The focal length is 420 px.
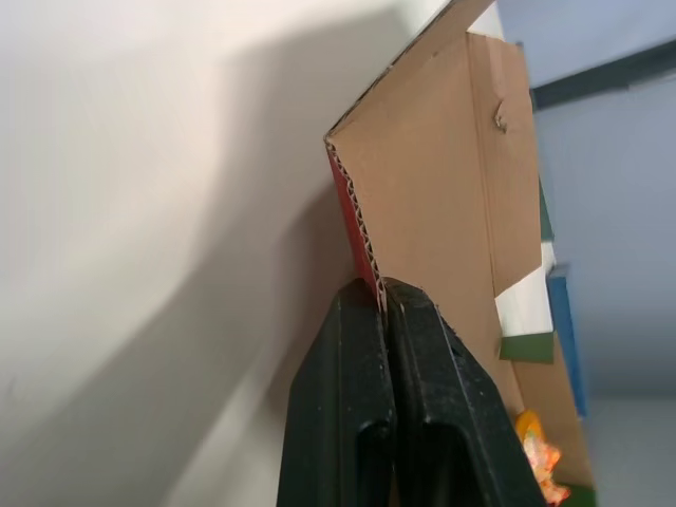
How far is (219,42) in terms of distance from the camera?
11.3cm

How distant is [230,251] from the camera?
0.106 m

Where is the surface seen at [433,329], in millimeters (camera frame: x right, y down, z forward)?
(16, 13, 70)

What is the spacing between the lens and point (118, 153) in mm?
87

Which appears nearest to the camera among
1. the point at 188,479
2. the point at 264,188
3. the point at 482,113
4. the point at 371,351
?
the point at 371,351

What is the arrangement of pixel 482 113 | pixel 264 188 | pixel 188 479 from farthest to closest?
pixel 482 113 → pixel 264 188 → pixel 188 479

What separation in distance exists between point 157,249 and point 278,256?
0.115 feet

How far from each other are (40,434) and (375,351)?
2.38 inches

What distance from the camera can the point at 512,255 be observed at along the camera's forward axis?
327 mm

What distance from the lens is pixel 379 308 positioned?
7.5 centimetres

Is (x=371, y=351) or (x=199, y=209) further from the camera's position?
(x=199, y=209)

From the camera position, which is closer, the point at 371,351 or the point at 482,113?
the point at 371,351

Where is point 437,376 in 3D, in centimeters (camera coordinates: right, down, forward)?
(1.5, 1.8, 6.2)

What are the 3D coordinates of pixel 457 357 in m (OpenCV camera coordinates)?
(0.019, 0.016, 0.066)

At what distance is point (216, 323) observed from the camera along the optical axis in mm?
99

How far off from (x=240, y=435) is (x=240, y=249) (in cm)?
4.6

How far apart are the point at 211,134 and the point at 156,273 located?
40mm

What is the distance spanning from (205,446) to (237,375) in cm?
1.7

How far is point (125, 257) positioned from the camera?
85 millimetres

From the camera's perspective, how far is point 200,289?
9.7 centimetres

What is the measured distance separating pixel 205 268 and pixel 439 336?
0.058m

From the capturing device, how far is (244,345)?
0.104m

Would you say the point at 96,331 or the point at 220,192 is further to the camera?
the point at 220,192
